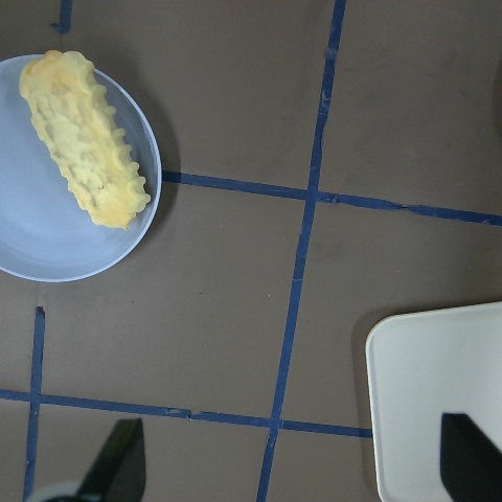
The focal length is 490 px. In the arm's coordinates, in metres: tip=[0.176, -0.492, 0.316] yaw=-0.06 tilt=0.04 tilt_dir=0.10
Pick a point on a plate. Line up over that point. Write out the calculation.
Plate: pixel (7, 203)
Going straight down, the gripper lands at: (252, 276)
Gap right in the image ≈ -0.226 m
Gap up in the image ≈ 0.077 m
Image right, in the arm's axes = (cos(yaw), sin(yaw)) = (cos(-0.06), sin(-0.06)) = (0.998, -0.060)
Image up, in the arm's axes = (-sin(yaw), cos(yaw)) = (0.060, 0.998)
Move = gap right × image right + gap up × image up = -0.226 × (0.998, -0.060) + 0.077 × (0.060, 0.998) = (-0.221, 0.090) m
Target = tip + move = (0.176, -0.492) + (-0.221, 0.090) = (-0.045, -0.402) m
Distance to move = √((-0.221)² + 0.090²) = 0.239 m
Lined up already (within 0.02 m)? 0.239 ≥ 0.02, so no
